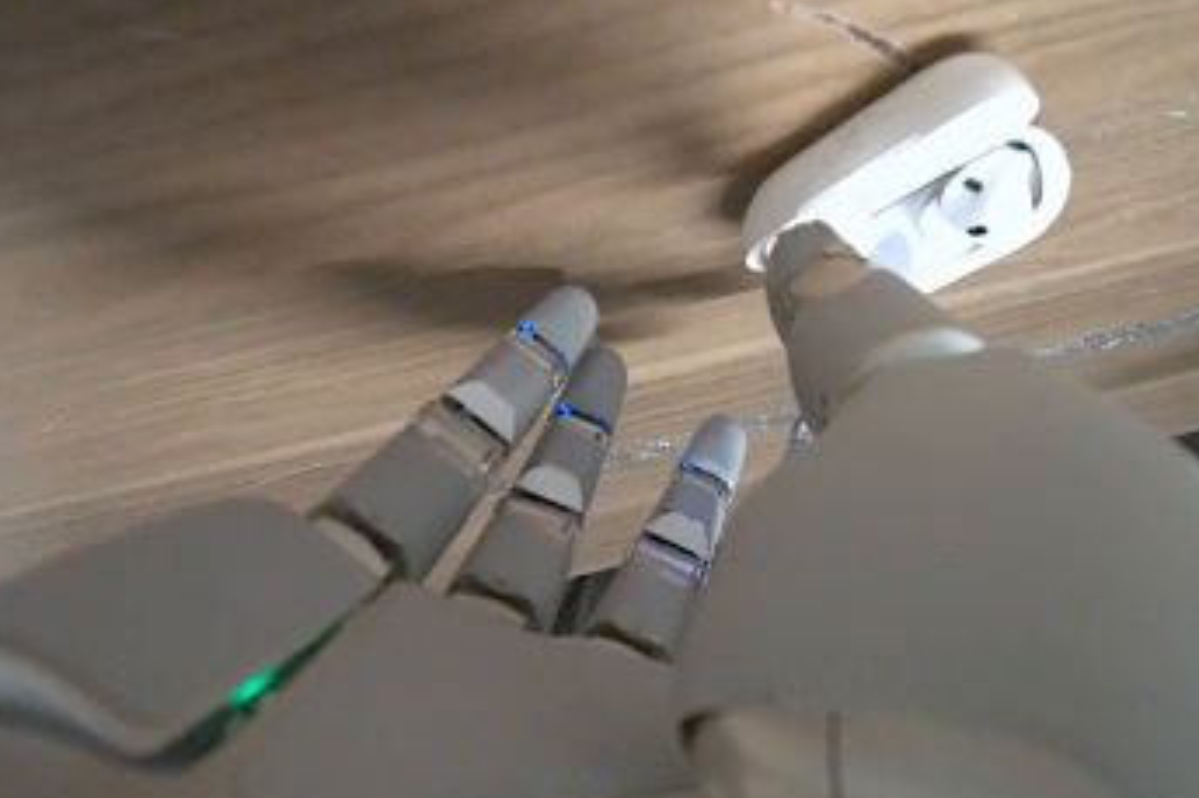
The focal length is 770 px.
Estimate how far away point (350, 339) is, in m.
0.193
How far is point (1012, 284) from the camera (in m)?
0.248
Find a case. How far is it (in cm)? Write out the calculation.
Location: (935, 169)
Endpoints: (858, 114), (943, 282)
Size in the image = √((943 − 858)² + (282 − 114)²) = 188 px
Real size ≈ 3.5 cm
Distance from the camera = focal length × real size / size in the image = 770 × 3.5 / 188 = 14.3 cm
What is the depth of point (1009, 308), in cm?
26.7
